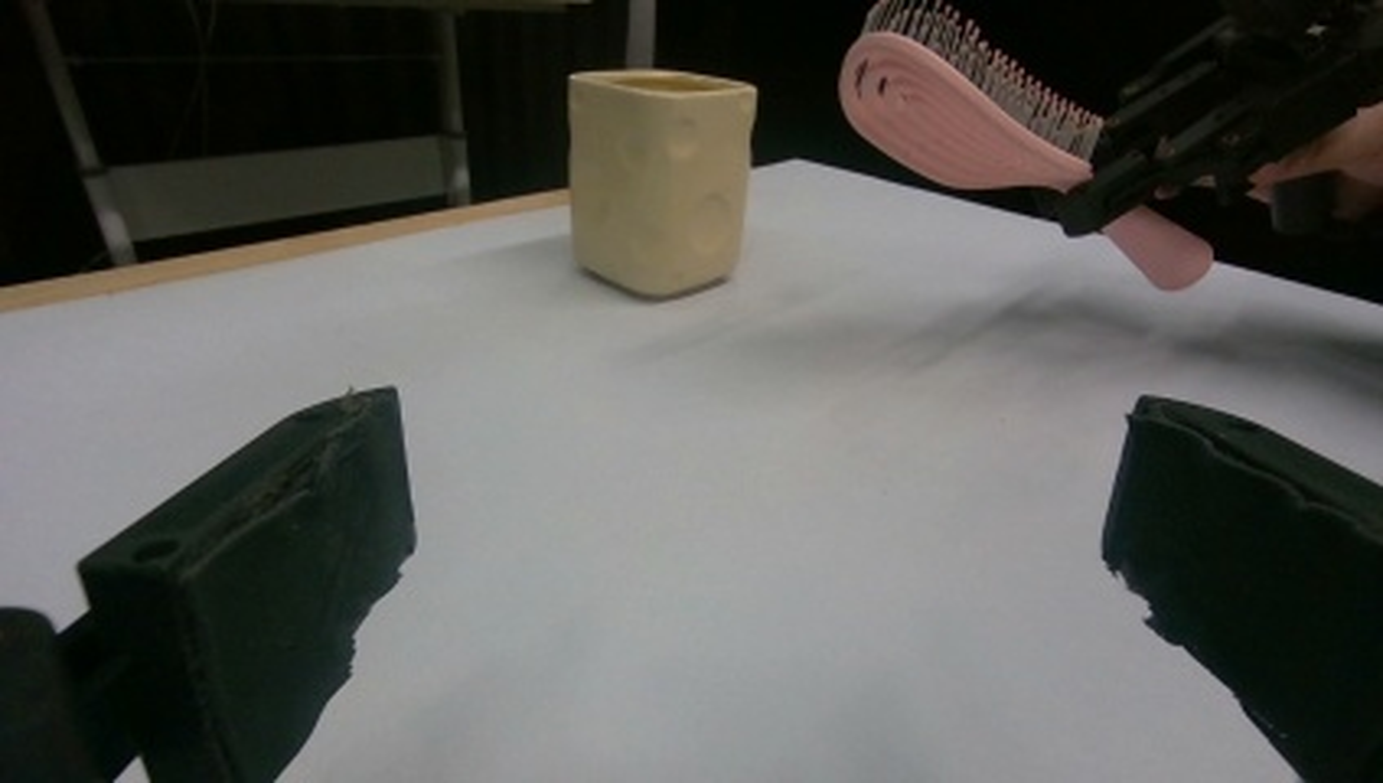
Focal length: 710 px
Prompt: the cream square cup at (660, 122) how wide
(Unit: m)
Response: Close to 0.096 m.

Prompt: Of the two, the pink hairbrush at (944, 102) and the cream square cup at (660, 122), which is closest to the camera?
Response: I'd say the pink hairbrush.

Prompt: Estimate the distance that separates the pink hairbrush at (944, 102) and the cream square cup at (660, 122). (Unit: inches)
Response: 5.2 in

